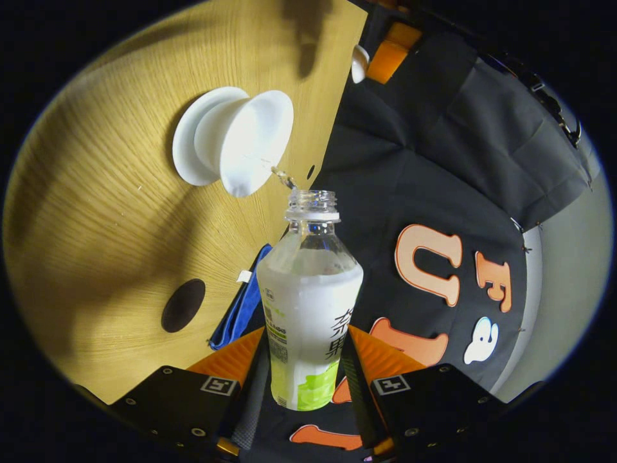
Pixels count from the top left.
<question>please estimate depth for the spot at pixel x=401, y=154
Roughly is fine. Say it as you would aloud.</question>
<answer>twenty-five inches</answer>
<question>I want to know how far the spot at pixel x=401, y=154 is from the spot at pixel x=366, y=266. Roughly is fine. Say it as you would aloud.</question>
<answer>nineteen inches</answer>
<question>I need the depth offset of the spot at pixel x=416, y=204 relative to the spot at pixel x=332, y=273, please. Roughly is fine. Say it as you would aloud.</question>
<answer>twenty-one inches</answer>
<question>Does the spot at pixel x=366, y=266 lie farther from the camera than the spot at pixel x=335, y=287? Reply YES or NO.</question>
<answer>YES</answer>
<question>Between the spot at pixel x=295, y=274 and the spot at pixel x=403, y=227, how much farther out is the latter? Roughly is fine. Say it as you would aloud.</question>
<answer>twenty inches</answer>
<question>How much distance lies between the spot at pixel x=332, y=273 and the spot at pixel x=416, y=204, point to point? Roughly is fine. Say it as you would aloud.</question>
<answer>twenty-six inches</answer>
<question>Length of the straight line joining the spot at pixel x=335, y=287 and the spot at pixel x=403, y=227? Roughly is fine. Say it as you would aloud.</question>
<answer>twenty-three inches</answer>
